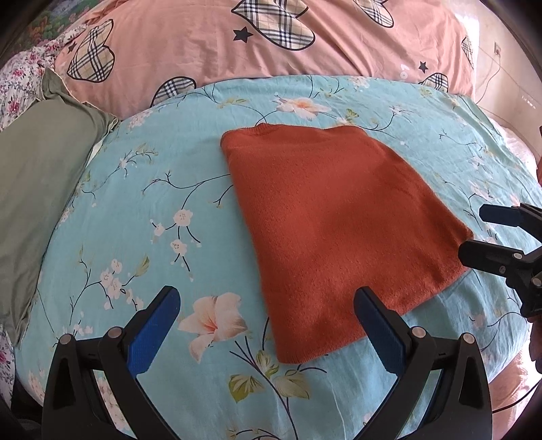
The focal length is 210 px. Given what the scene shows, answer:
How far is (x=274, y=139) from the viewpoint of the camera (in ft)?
1.02

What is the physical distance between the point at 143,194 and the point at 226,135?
0.17 metres

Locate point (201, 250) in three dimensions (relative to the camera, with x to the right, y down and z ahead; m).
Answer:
(-0.075, 0.027, 0.232)

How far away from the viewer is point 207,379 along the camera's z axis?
148 millimetres

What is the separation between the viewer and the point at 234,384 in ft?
0.48

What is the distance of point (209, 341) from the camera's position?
0.562 feet

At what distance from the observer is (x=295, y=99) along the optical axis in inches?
16.34

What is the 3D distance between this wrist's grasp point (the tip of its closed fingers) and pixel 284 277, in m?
0.04

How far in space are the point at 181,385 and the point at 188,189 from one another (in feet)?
0.84

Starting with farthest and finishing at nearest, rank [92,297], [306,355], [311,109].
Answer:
[311,109], [92,297], [306,355]

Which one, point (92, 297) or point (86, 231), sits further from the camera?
point (86, 231)

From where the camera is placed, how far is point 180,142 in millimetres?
358

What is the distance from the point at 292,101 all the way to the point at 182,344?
1.606 feet

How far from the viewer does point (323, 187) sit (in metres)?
0.22

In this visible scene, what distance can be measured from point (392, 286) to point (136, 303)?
0.872 ft

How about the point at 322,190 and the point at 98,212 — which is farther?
the point at 98,212

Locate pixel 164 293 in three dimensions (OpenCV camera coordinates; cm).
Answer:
(-5.4, 3.5, 9.7)

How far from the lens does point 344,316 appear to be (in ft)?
0.49

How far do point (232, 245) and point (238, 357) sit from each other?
121 millimetres

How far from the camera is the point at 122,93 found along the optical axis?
38.1cm

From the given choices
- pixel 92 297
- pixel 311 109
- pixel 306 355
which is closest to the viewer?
pixel 306 355

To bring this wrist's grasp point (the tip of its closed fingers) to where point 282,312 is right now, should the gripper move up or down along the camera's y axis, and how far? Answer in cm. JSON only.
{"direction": "down", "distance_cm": 3.4}

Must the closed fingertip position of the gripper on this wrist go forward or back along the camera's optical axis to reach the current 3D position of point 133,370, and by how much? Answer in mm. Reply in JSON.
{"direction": "back", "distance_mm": 78}

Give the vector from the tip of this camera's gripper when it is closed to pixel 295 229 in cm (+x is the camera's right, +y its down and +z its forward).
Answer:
(2.6, -3.3, 5.7)

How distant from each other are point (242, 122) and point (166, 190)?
0.655 ft

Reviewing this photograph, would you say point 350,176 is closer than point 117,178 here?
Yes

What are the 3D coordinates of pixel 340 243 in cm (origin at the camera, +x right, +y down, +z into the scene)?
(6.6, 1.5, 17.9)
